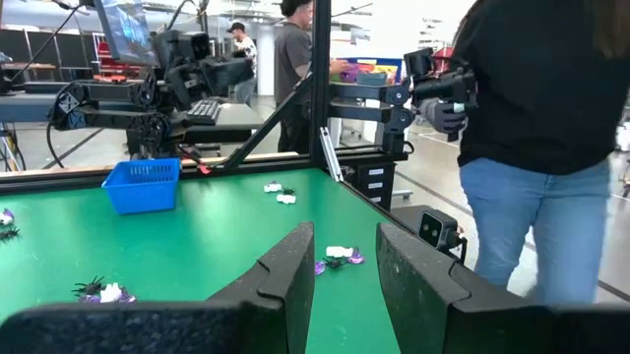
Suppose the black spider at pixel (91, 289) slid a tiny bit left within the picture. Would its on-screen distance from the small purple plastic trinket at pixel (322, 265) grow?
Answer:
Yes
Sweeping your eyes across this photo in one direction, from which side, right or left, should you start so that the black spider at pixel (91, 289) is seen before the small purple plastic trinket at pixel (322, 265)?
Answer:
Left
